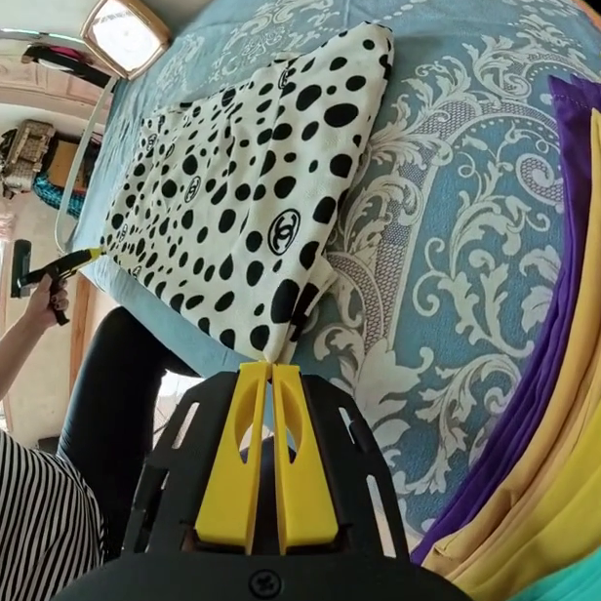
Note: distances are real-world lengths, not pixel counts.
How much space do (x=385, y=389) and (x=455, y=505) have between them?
7.5cm

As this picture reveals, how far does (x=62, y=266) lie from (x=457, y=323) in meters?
0.570

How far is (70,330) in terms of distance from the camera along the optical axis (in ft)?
7.550

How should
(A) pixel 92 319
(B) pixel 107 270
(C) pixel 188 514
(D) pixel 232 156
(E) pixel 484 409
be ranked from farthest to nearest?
(A) pixel 92 319
(B) pixel 107 270
(D) pixel 232 156
(E) pixel 484 409
(C) pixel 188 514

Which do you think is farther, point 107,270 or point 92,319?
point 92,319

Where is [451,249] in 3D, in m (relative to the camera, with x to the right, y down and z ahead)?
(0.083, -0.032, 0.143)

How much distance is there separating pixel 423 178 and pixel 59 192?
2529 millimetres

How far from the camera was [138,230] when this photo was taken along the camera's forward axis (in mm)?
376

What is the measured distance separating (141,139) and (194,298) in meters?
0.504

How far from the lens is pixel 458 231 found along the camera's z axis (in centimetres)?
14.2

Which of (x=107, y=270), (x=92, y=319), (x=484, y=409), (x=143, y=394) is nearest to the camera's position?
(x=484, y=409)

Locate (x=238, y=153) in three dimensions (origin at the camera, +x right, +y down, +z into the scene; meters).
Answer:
(-0.055, -0.147, 0.252)

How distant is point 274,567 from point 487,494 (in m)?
0.116

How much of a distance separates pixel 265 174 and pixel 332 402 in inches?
7.38

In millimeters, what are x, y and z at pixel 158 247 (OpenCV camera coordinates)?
(-175, -75, 319)

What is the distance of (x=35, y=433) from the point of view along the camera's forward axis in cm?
198.4

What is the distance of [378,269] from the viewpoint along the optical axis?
0.166 metres

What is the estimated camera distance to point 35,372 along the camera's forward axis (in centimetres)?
201.3

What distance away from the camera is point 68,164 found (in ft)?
5.065

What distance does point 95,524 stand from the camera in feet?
0.679

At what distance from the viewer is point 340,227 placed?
188 mm

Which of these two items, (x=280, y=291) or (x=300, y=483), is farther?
(x=280, y=291)

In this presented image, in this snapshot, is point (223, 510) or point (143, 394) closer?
point (223, 510)
